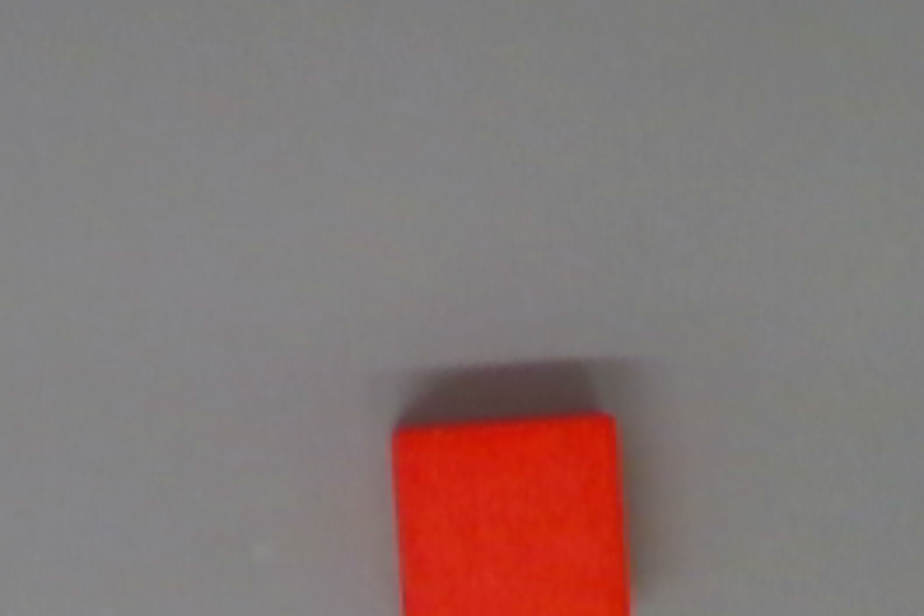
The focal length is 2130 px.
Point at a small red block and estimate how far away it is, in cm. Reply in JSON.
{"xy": [505, 505], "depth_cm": 42.1}
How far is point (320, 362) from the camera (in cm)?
44.1
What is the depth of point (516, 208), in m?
0.441
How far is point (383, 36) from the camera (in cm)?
44.2
